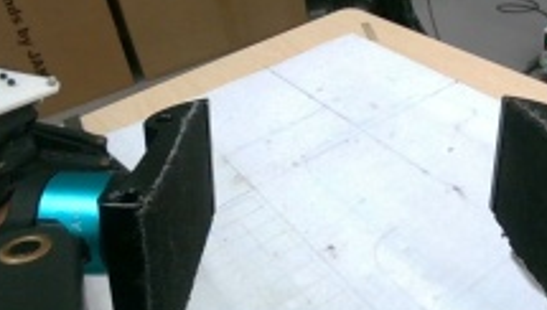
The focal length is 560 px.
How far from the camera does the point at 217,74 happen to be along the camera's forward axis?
735mm

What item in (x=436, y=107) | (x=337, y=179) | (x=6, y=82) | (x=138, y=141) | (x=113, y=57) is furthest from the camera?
(x=113, y=57)

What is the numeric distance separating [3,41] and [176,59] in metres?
0.618

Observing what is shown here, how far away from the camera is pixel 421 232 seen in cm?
42.6

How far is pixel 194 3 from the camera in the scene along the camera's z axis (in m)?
2.135

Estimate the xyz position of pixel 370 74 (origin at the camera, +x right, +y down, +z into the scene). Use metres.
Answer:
(0.113, -0.094, 0.637)

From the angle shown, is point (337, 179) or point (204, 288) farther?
point (337, 179)

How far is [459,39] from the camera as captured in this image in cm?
211.4

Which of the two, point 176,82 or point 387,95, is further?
point 176,82

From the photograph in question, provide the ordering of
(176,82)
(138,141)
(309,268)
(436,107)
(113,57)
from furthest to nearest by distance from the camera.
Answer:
(113,57), (176,82), (138,141), (436,107), (309,268)

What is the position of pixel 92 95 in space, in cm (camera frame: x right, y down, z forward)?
(-69.0, -23.2, 214.0)

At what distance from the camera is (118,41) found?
2.093m

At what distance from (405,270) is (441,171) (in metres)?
0.116

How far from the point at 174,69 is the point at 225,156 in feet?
5.710

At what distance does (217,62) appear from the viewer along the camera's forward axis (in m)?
0.770

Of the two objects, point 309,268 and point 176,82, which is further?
point 176,82

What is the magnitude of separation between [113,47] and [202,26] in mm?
352

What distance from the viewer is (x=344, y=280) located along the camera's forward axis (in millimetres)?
404

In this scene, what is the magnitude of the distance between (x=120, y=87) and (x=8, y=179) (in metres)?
1.871

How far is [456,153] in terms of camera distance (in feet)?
1.621

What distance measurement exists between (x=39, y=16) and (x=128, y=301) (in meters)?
2.072

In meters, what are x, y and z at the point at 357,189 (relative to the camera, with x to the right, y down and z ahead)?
(0.073, 0.029, 0.482)

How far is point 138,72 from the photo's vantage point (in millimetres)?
2235
